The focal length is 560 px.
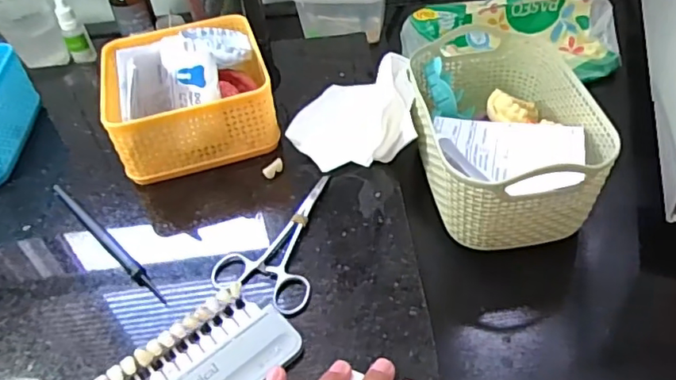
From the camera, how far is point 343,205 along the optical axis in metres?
0.426

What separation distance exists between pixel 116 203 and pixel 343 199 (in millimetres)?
179

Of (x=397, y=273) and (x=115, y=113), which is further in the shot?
(x=115, y=113)

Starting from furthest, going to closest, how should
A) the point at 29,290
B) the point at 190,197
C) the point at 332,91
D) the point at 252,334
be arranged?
the point at 332,91 > the point at 190,197 > the point at 29,290 > the point at 252,334

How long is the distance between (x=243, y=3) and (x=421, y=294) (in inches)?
14.86

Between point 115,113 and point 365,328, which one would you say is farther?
point 115,113

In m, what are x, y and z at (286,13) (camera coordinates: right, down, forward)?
(-0.064, -0.218, 0.684)

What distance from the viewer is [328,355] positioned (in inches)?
13.41

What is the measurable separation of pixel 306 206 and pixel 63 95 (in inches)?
16.15

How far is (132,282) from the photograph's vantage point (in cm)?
39.2

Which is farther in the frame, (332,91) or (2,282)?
(332,91)

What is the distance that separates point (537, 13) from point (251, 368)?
42.7 cm

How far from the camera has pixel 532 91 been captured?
46.8cm

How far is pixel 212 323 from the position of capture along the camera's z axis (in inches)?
14.08

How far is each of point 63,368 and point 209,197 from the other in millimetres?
158

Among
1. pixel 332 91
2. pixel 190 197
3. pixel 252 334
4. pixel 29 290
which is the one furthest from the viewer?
pixel 332 91

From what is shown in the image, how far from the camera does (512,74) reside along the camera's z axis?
1.539ft

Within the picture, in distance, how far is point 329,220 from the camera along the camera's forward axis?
1.361 feet

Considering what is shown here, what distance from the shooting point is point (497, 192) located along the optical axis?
350mm

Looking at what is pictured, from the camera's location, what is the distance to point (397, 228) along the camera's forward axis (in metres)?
0.404

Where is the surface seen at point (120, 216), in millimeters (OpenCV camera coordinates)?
(-167, 20, 433)

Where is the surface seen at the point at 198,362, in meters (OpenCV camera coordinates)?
(-0.083, 0.102, 0.340)

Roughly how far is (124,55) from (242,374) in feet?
0.794
